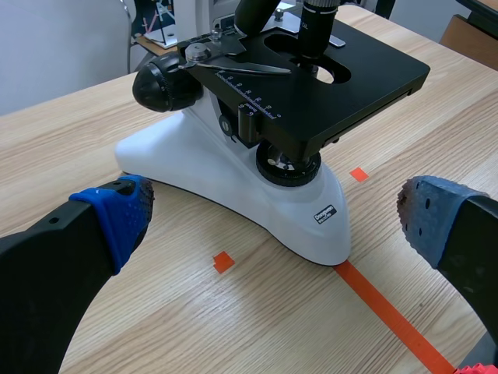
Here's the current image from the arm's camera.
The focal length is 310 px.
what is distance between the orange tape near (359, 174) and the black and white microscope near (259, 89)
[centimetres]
25.0

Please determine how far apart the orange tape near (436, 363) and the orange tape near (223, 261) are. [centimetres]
21.6

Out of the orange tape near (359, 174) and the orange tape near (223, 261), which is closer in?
orange tape near (223, 261)

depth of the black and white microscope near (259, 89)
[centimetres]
19.9

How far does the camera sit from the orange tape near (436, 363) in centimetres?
27.0

